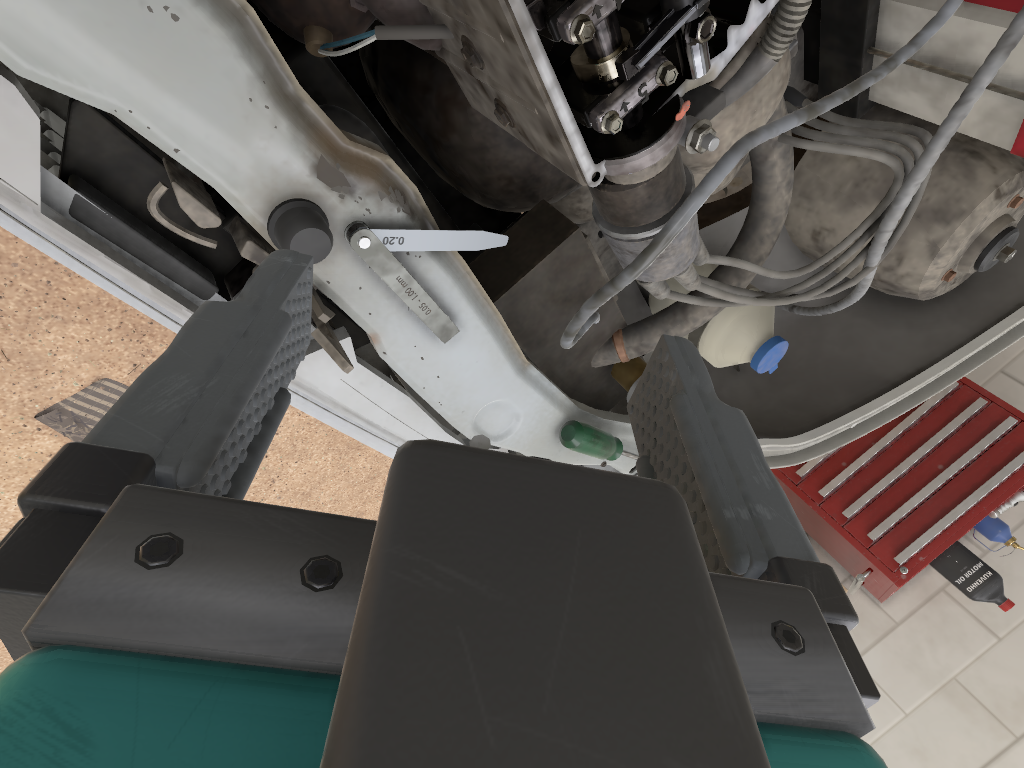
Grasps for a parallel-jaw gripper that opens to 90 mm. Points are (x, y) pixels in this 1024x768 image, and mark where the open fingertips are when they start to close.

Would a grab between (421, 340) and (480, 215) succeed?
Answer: Yes

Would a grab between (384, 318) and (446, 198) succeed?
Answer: Yes

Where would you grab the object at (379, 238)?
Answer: [[384, 317], [453, 198]]

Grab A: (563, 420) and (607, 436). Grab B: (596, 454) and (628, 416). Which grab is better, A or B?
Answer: A

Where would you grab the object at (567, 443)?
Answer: [[572, 452], [603, 412]]

